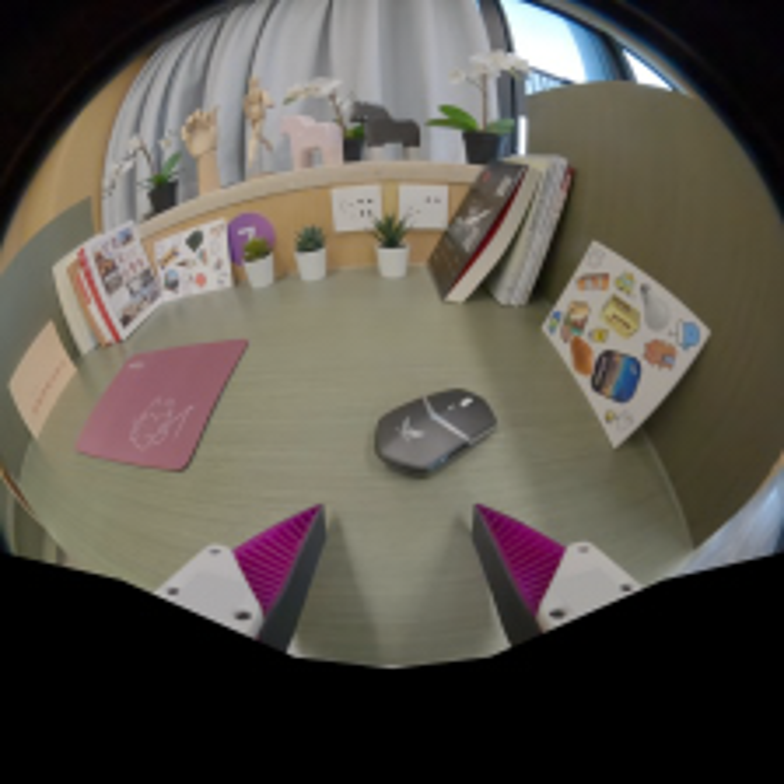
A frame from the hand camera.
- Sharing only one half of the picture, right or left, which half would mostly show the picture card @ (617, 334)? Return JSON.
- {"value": "right"}
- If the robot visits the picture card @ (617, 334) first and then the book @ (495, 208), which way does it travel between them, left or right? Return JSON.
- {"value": "left"}
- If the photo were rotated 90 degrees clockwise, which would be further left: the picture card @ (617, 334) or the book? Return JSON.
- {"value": "the picture card"}
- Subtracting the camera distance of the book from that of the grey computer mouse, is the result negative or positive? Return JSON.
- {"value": "negative"}
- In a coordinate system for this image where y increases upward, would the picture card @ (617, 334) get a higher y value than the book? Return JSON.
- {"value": "no"}
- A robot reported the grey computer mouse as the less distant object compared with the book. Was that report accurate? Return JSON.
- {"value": "yes"}
